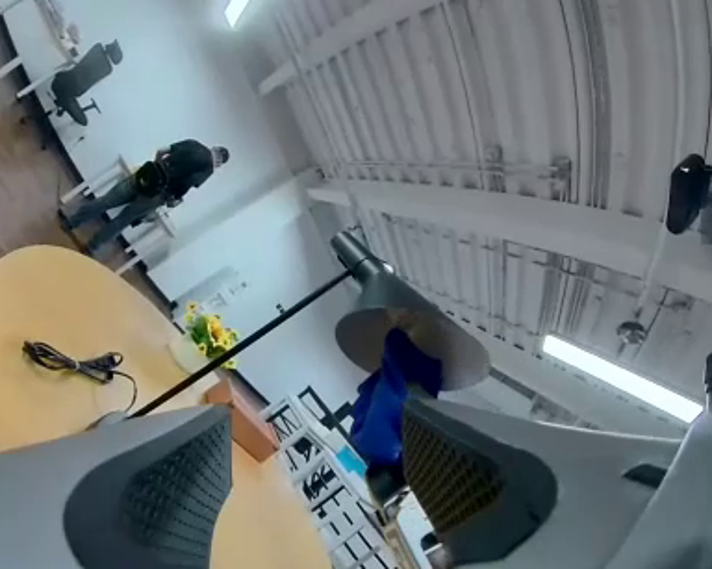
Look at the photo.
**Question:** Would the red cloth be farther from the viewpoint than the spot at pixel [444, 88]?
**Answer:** I don't see any red cloth in this image.

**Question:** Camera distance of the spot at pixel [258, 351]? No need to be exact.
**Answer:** Estimated at 15 feet.

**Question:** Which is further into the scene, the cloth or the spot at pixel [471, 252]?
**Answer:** The more distant is the spot at pixel [471, 252].

